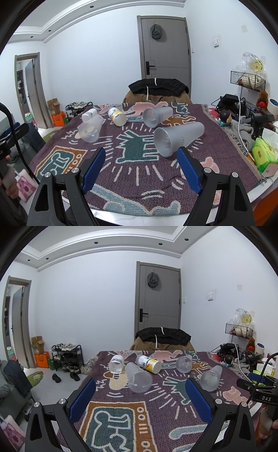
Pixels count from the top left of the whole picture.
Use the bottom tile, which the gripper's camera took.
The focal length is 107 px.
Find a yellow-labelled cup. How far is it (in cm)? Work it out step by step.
Location: (150, 364)
Endpoints: (136, 359), (160, 369)
Span in the image = sqrt((160 - 136)^2 + (369 - 359)^2) = 26 px
Real span: about 12.7 cm
Distance from the camera = focal length * real span / span in the image = 107 * 12.7 / 26 = 52.3 cm
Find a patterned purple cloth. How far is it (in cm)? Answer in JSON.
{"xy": [156, 400], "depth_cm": 31.6}
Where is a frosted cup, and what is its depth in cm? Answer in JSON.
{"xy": [137, 376], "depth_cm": 33.9}
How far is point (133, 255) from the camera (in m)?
1.45
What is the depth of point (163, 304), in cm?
179.5
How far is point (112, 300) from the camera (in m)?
1.67
